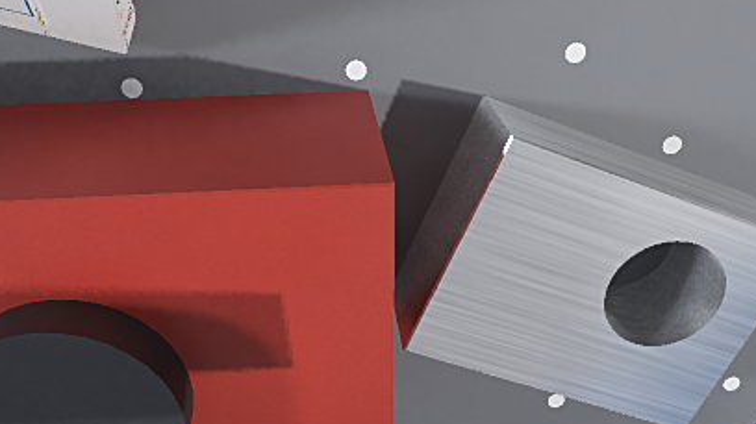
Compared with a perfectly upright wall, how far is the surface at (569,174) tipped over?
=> 90°
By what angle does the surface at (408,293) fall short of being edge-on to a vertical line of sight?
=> 0°
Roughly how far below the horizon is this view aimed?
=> 62°
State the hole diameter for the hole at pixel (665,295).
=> 1.1 inches
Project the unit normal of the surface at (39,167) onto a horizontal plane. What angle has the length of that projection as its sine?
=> 90°
